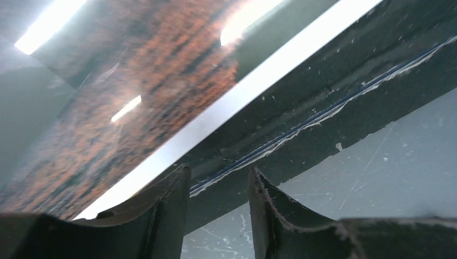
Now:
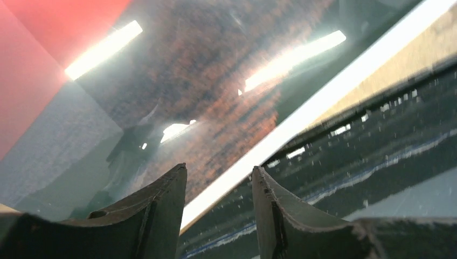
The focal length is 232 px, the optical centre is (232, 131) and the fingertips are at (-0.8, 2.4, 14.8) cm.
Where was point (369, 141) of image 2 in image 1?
[338, 61]
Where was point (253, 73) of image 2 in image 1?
out of view
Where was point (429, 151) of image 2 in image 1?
[419, 70]
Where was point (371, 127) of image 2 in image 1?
[341, 40]
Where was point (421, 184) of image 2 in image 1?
[407, 115]
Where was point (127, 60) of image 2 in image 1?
out of view
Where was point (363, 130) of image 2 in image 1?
[330, 46]
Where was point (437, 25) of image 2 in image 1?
out of view
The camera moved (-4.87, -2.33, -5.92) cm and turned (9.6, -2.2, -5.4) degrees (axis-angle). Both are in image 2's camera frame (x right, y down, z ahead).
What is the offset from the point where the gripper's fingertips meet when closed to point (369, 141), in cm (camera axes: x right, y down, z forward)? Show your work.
In image 1: (338, 61)
Lens distortion: small
With the camera's turn undone = (338, 61) rotated by (-9.6, 2.2, 5.4) degrees = (350, 111)
Shift in y = 111 - 141 = -30 px
Pixels from centre = 111 - 131 = -20 px
Depth = (focal length * move down - pixels from centre * move ahead) / shift = (232 * (-2.33) - (-20) * (-5.92)) / (-30) = (-540.56 - 118.4) / (-30) = -658.96 / (-30) = 22.0 cm
Right of the camera = (x - centre x) * depth / focal length = (369 - 232) * 22.0 / 232 = 13.0 cm
Down from the camera = (y - centre y) * depth / focal length = (141 - 131) * 22.0 / 232 = 0.9 cm
From the fingertips = (right, down, depth) - fingertips = (13.0, 0.9, 22.0) - (-0.8, 2.4, 14.8) = (13.8, -1.5, 7.2) cm
Would the fingertips close on that exact spot? no
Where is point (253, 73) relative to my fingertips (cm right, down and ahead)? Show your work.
In image 1: out of view, so can't triangulate
Estimated depth ~ 17.2 cm
Right of the camera = (x - centre x) * depth / focal length = (253 - 232) * 17.2 / 232 = 1.6 cm
Down from the camera = (y - centre y) * depth / focal length = (73 - 131) * 17.2 / 232 = -4.3 cm
From the fingertips = (right, down, depth) - fingertips = (1.6, -4.3, 17.2) - (-0.8, 2.4, 14.8) = (2.4, -6.7, 2.4) cm
Would the fingertips close on that exact spot? no
